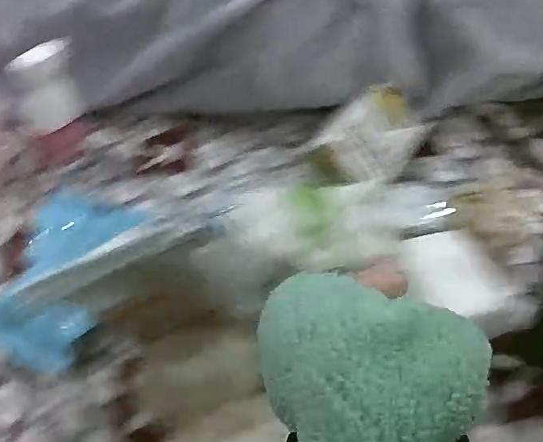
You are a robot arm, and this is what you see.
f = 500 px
pixel column 238, row 97 camera distance = 0.40 m.
pixel column 95, row 146 camera distance = 0.44 m.
pixel column 2, row 49 camera distance = 0.43 m.
pixel column 474, row 260 camera distance = 0.24 m.
pixel column 398, row 194 camera distance = 0.30 m.
